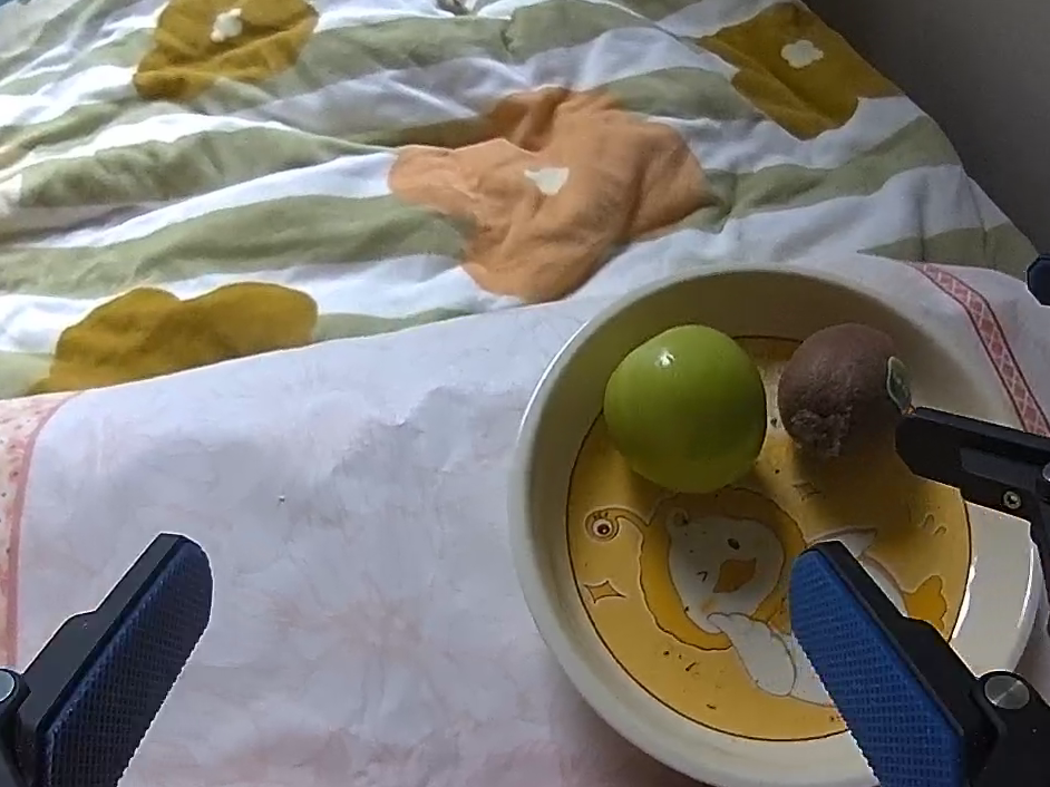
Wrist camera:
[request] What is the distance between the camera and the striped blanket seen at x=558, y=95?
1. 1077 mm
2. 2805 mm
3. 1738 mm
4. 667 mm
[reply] 4. 667 mm
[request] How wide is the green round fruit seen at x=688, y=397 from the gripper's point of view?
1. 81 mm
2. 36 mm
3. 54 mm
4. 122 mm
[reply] 3. 54 mm
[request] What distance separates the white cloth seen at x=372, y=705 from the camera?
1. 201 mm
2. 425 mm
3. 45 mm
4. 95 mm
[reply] 1. 201 mm
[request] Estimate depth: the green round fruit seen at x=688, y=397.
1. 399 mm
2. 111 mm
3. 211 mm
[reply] 3. 211 mm
